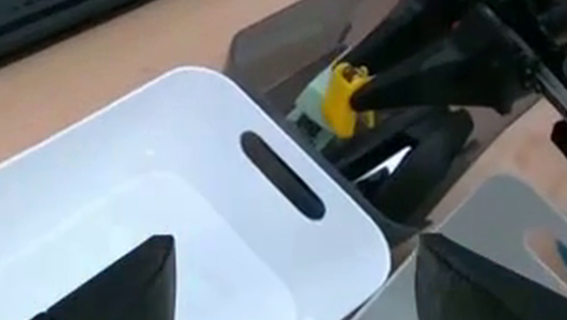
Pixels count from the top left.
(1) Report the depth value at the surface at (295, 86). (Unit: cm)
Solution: 42.6
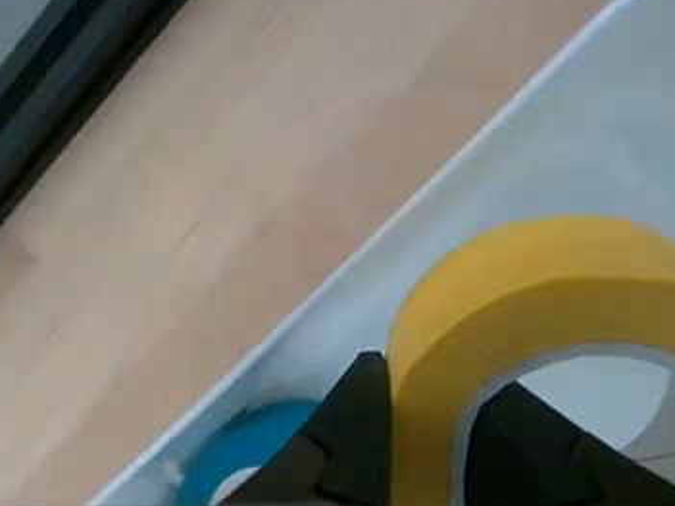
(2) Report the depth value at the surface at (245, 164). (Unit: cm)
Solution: 18.1
